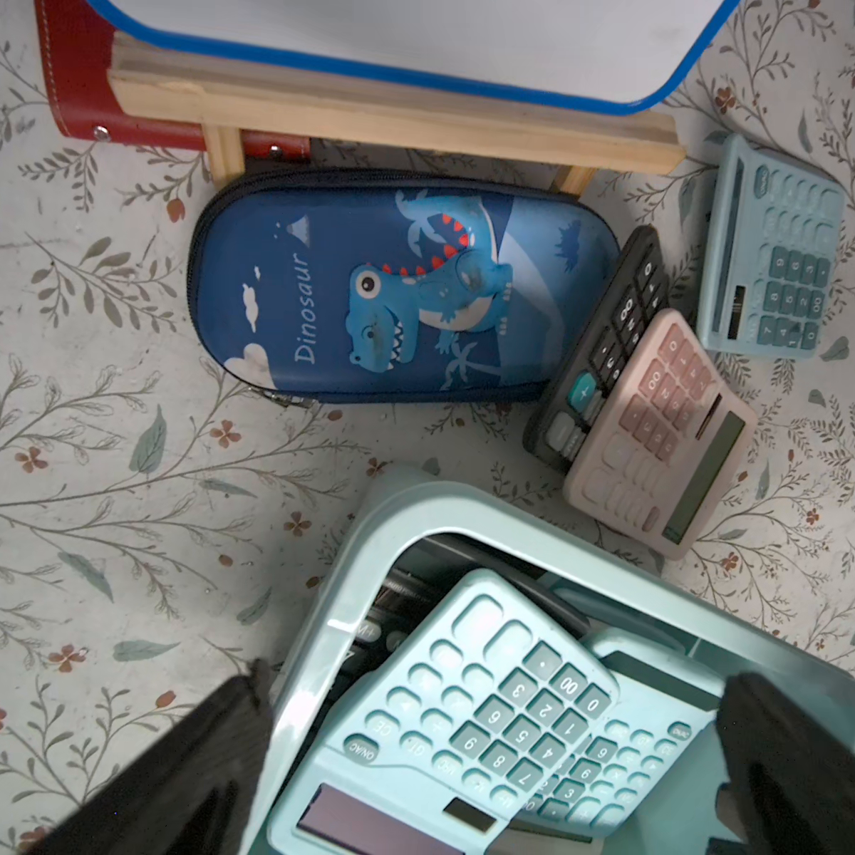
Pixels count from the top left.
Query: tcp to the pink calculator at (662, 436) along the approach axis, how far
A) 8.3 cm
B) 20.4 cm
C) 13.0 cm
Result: B) 20.4 cm
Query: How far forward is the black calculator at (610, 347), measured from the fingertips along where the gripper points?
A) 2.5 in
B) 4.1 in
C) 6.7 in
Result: C) 6.7 in
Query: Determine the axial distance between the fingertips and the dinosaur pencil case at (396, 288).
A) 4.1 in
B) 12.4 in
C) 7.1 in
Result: C) 7.1 in
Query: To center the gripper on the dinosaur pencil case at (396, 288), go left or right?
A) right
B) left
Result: B) left
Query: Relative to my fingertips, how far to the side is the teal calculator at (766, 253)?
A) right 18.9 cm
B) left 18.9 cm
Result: A) right 18.9 cm
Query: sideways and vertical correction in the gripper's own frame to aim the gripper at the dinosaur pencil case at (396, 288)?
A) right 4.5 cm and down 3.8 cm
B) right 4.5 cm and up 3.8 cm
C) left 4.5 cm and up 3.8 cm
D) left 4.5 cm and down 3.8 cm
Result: C) left 4.5 cm and up 3.8 cm
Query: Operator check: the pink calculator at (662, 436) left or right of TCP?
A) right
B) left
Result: A) right
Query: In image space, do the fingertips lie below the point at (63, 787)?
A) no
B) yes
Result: A) no
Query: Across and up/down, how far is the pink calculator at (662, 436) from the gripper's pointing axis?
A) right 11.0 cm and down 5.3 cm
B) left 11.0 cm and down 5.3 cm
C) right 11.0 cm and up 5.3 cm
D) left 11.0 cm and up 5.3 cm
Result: A) right 11.0 cm and down 5.3 cm
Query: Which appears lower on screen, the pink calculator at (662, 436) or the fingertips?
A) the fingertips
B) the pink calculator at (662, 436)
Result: A) the fingertips
